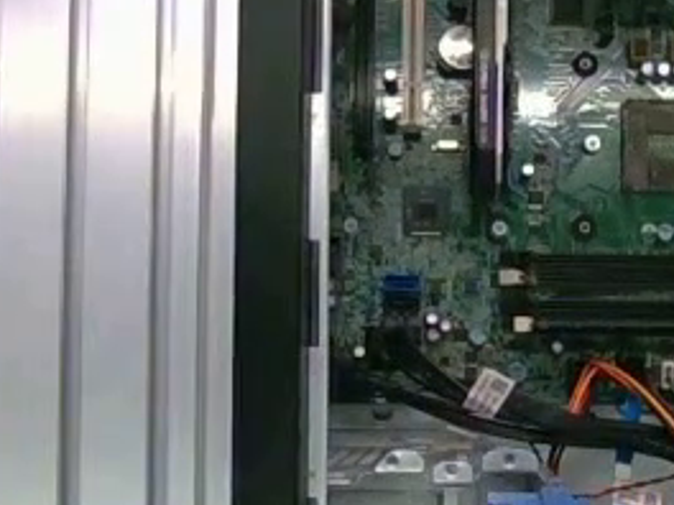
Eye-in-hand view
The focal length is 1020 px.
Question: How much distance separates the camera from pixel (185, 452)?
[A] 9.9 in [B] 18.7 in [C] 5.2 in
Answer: B

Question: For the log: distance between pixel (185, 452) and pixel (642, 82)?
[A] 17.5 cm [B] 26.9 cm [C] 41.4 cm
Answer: B

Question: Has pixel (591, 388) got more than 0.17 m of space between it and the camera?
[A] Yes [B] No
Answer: A

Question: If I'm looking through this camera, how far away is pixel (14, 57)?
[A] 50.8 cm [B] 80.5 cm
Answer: A

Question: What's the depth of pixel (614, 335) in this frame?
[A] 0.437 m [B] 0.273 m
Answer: A

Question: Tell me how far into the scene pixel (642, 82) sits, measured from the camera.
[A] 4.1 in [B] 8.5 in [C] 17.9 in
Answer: C

